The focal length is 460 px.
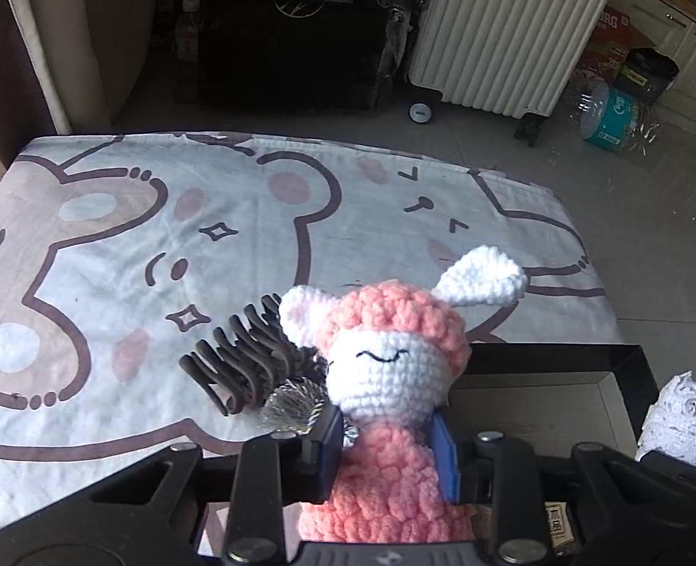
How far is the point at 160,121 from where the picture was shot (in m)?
0.777

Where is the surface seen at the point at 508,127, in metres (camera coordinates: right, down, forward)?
(0.378, -0.380, 1.013)

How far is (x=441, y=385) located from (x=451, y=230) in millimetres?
359

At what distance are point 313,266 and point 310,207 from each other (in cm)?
7.8

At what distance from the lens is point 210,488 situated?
9.1 cm

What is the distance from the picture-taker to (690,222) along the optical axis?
0.968m

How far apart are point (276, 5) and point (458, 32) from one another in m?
0.355

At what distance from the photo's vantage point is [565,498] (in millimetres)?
83

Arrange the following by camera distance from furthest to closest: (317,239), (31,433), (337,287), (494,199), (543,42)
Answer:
(543,42), (494,199), (317,239), (337,287), (31,433)

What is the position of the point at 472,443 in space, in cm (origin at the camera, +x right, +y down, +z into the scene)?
(3.0, 3.9, 10.5)

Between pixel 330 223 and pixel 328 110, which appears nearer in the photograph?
pixel 330 223

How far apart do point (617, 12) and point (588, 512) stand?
4.662 feet

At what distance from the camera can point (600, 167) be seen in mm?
1004

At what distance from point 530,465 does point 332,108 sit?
2.838 feet

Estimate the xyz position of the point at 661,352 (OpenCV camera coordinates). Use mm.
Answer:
(548, 115, 662)

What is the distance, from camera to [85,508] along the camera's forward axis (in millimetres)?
64

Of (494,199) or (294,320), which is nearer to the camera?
(294,320)

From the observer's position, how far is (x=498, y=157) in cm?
91.6

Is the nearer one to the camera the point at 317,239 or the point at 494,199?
the point at 317,239

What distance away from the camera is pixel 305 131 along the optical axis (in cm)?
83.7

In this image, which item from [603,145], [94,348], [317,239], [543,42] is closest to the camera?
[94,348]

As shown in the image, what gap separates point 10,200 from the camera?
41.3 centimetres

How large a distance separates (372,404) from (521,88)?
949 millimetres
